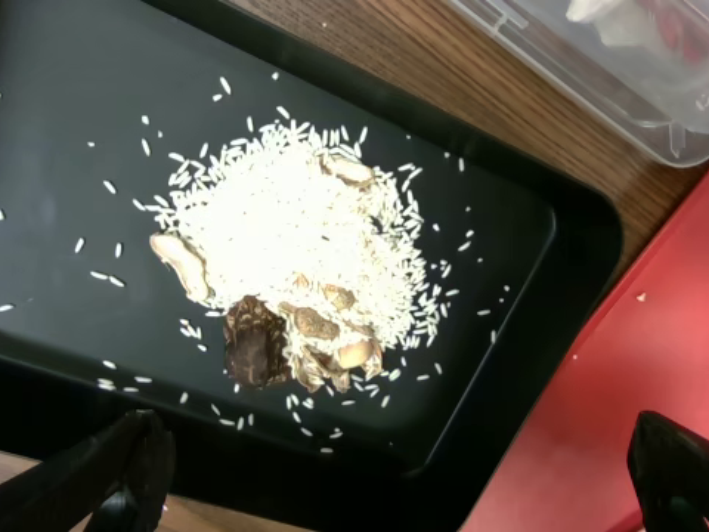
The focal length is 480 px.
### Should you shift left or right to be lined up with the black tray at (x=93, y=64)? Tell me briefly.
Left, judging by the image.

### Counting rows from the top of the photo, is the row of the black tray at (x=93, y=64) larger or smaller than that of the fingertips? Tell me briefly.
The row number is smaller for the black tray at (x=93, y=64).

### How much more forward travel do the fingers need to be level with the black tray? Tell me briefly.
0.127 meters in the pointing direction.

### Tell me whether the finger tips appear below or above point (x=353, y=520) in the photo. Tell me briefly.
The finger tips appear above point (x=353, y=520) in the photo.

